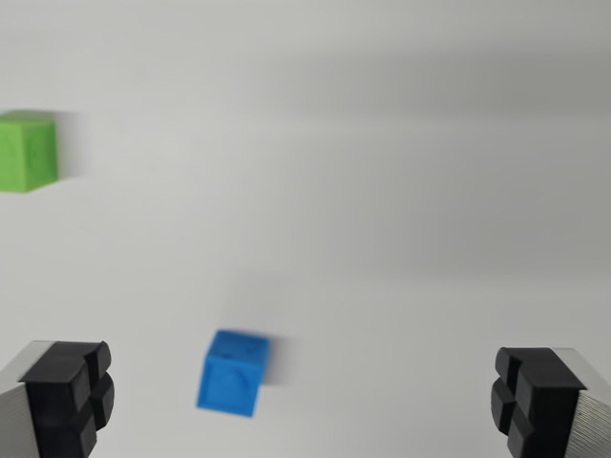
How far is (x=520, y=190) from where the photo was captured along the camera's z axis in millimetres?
441

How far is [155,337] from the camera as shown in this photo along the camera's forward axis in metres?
0.48

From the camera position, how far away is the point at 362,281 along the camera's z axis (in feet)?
1.53

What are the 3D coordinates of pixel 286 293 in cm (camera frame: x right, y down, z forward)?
(-2.5, 6.1, 46.9)

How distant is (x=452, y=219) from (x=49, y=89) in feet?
1.23

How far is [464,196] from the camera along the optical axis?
0.44 m

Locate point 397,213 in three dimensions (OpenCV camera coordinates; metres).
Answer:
(0.078, -0.016, 0.447)

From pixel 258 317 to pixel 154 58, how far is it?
0.832 ft

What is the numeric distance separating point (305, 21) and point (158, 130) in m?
0.16

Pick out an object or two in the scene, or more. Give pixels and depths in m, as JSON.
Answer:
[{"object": "blue cube", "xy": [232, 372], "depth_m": 0.437}, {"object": "green cube", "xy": [27, 151], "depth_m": 0.390}]

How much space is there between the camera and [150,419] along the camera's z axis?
508 mm

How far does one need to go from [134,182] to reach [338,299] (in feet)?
0.72

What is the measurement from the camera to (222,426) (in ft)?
1.67

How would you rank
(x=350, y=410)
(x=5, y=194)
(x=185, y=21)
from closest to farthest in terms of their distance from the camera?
(x=185, y=21), (x=5, y=194), (x=350, y=410)

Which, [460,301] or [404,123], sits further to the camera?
[460,301]

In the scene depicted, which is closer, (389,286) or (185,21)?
(185,21)

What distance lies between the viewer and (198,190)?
0.44 meters

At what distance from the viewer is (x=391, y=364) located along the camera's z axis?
1.606 feet
